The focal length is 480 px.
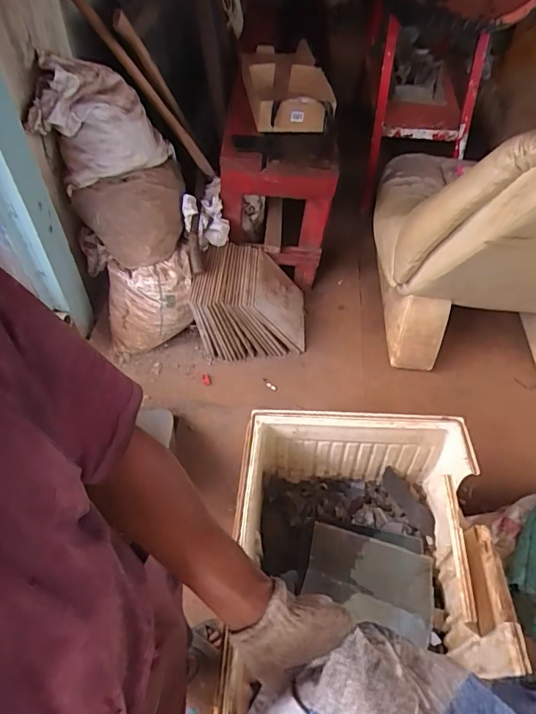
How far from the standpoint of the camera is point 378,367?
1729mm

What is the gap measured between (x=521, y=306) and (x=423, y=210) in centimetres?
52.2

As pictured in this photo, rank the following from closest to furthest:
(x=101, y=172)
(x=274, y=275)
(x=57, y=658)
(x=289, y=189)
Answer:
(x=57, y=658)
(x=101, y=172)
(x=289, y=189)
(x=274, y=275)

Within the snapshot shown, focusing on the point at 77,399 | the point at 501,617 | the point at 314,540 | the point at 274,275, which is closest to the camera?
the point at 77,399

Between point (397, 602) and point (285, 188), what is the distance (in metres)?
1.221

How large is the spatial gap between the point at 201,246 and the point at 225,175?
25.0 centimetres

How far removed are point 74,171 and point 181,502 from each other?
4.265 feet

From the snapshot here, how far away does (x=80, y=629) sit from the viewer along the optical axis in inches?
11.20

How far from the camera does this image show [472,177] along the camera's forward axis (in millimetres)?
1149

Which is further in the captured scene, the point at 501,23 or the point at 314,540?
the point at 501,23

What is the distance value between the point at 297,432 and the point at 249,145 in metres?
1.064

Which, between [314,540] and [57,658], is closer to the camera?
[57,658]

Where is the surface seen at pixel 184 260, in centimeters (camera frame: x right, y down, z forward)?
(-27.3, -31.6, 156.8)

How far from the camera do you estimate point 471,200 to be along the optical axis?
3.829ft

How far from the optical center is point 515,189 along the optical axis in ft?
3.486

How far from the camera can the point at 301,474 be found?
131.5cm

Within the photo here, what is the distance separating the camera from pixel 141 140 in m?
1.497

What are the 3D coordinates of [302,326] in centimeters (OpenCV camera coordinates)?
(13.1, -11.7, 185.3)

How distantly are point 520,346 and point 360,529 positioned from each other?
0.990 m

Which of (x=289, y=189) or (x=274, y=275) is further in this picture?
(x=274, y=275)

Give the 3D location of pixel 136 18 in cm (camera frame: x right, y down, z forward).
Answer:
(-42.2, -108.6, 154.4)

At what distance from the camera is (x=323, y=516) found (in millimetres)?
1238

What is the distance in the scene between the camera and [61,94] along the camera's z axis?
125.6cm
